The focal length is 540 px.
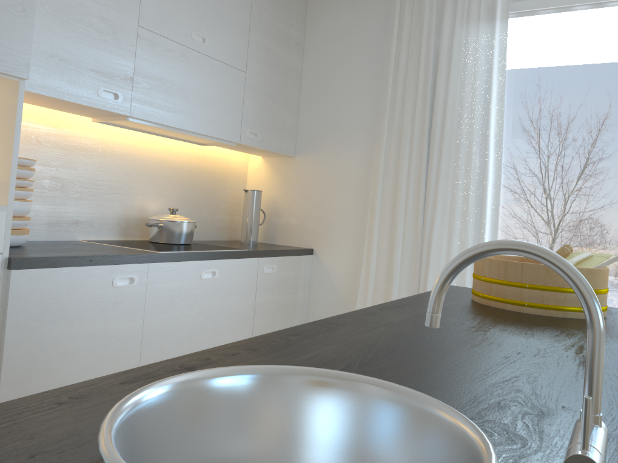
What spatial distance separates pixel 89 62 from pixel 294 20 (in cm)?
165

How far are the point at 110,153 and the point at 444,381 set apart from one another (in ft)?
8.00

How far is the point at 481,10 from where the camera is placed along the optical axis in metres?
2.90

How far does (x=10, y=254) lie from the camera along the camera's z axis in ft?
6.16

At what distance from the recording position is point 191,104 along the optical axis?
2724 mm

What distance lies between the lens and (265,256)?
3.06m

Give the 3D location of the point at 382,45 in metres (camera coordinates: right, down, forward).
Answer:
(0.46, -1.16, 3.28)

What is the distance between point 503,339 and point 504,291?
0.45 meters

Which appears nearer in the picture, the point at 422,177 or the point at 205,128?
the point at 205,128

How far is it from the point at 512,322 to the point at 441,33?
2.19 meters

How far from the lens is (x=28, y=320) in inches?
73.8

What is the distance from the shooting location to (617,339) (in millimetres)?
1207

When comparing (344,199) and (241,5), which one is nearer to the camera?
(241,5)

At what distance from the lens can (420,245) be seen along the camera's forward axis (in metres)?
3.06

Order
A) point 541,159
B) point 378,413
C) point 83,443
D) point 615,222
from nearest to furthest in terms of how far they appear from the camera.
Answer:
point 83,443 < point 378,413 < point 615,222 < point 541,159

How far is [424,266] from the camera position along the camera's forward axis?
3.02 meters

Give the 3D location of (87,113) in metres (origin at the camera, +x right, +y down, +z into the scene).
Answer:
(-1.01, -0.54, 2.41)

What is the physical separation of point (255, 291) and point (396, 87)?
4.79 ft

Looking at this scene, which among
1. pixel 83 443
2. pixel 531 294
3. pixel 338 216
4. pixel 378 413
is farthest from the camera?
pixel 338 216

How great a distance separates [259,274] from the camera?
3029mm

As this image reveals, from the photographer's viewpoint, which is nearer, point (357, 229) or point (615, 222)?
point (615, 222)

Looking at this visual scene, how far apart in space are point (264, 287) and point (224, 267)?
393 millimetres

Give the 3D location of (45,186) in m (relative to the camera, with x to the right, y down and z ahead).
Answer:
(-1.23, -0.21, 2.50)
